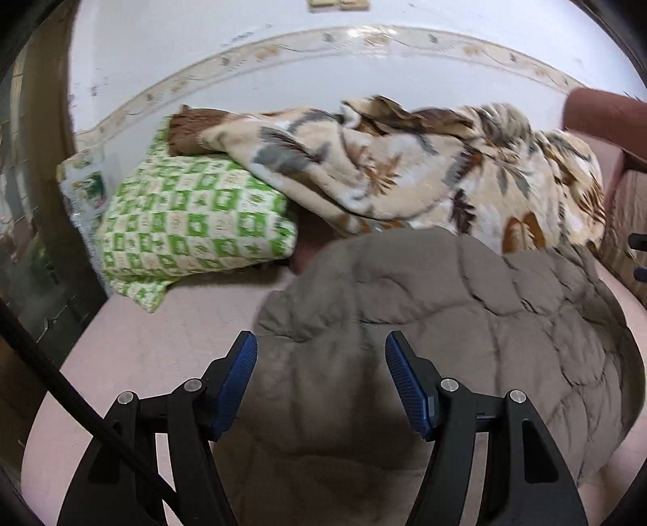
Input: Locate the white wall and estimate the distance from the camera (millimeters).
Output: (282, 56), 490 millimeters
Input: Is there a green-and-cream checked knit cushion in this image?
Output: yep
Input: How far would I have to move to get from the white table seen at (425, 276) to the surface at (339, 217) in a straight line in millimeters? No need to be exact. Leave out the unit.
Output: not in the image
